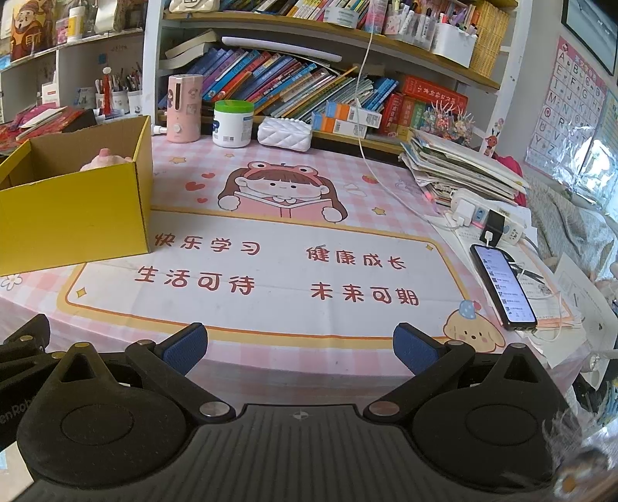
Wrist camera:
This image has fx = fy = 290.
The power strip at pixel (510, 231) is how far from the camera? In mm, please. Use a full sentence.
The power strip at pixel (510, 231) sits 463 mm from the camera.
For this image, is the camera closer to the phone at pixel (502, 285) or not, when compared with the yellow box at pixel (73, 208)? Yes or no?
no
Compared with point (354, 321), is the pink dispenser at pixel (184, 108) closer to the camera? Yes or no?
no
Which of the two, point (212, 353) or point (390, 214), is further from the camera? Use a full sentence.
Of point (212, 353) and point (390, 214), the camera is farther from point (390, 214).
